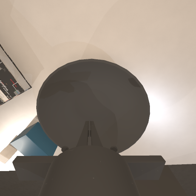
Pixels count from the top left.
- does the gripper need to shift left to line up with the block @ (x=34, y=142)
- Yes
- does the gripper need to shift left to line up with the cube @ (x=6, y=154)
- Yes
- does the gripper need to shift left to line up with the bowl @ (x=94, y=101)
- No
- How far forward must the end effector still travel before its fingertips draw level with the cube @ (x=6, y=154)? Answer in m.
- Approx. 0.071 meters
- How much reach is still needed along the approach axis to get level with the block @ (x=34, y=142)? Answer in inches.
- Approx. 1.5 inches
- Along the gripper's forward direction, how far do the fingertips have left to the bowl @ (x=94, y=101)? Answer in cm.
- Approx. 6.4 centimeters
